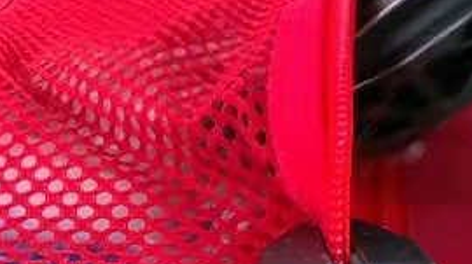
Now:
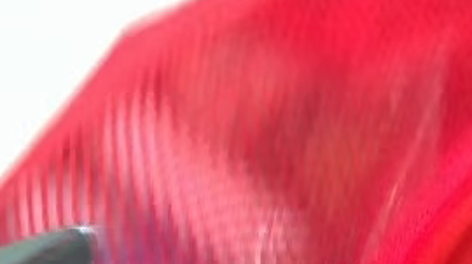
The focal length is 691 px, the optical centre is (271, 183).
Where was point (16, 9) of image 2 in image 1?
out of view
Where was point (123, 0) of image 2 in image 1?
out of view
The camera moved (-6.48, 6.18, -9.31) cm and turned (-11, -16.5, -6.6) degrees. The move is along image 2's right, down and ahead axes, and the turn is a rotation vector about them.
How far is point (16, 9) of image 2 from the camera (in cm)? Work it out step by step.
Same point in image 1: out of view, so can't triangulate
Depth: about 25.4 cm
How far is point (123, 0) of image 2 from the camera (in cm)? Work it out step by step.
Same point in image 1: out of view, so can't triangulate
Depth: about 24.7 cm
